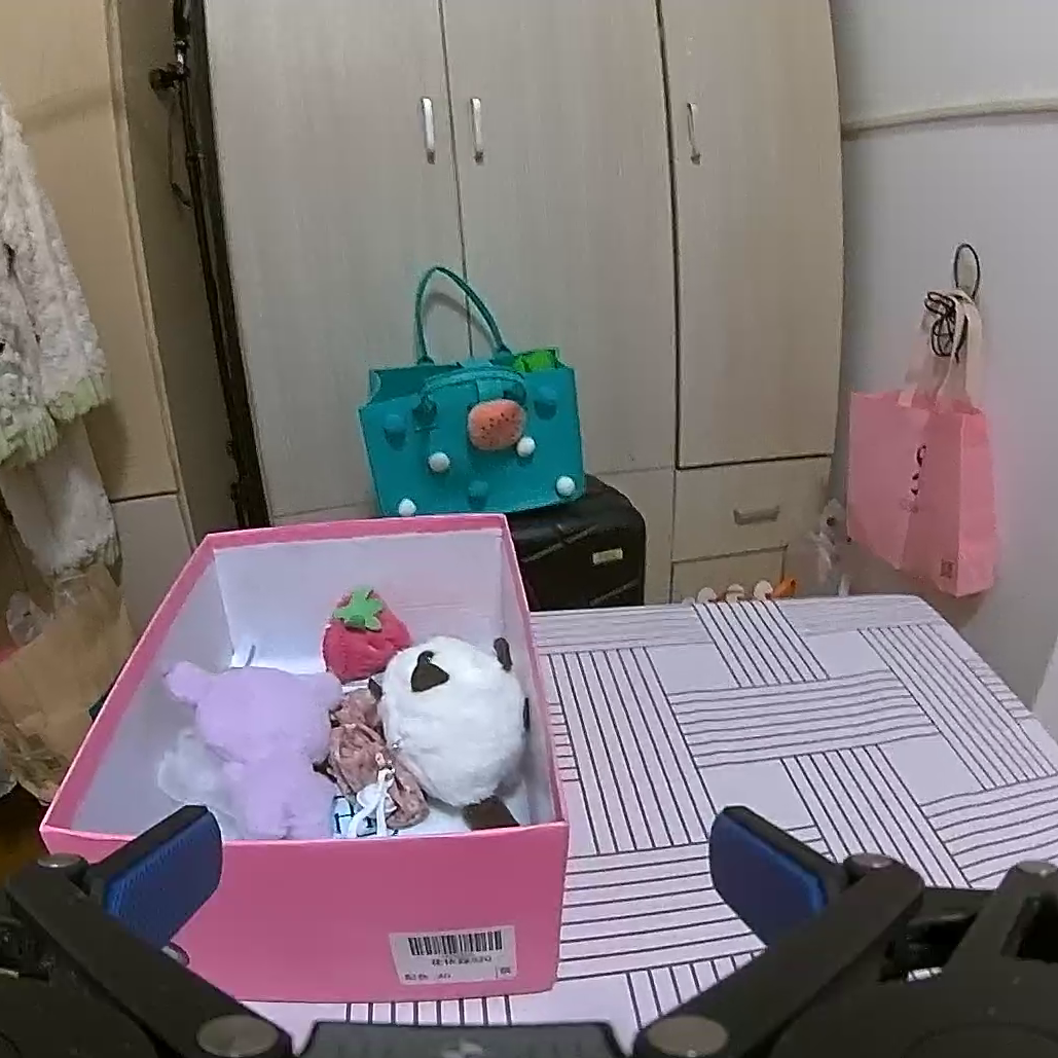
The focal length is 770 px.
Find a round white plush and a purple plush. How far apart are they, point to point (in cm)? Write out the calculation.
Round white plush: pixel (457, 735), depth ≈ 36.1 cm
Purple plush: pixel (262, 721), depth ≈ 36.5 cm
Gap across the image ≈ 9.5 cm
Depth gap = 36.5 - 36.1 = 0.4 cm
Straight-line distance = √(gap across the image² + depth gap²) = √(9.5² + 0.4²) = 9.5 cm
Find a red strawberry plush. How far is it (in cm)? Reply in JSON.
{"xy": [365, 633], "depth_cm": 47.6}
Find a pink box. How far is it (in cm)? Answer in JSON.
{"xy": [302, 921], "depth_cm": 27.1}
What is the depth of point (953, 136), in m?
0.759
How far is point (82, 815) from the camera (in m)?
0.286
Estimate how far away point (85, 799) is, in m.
0.292
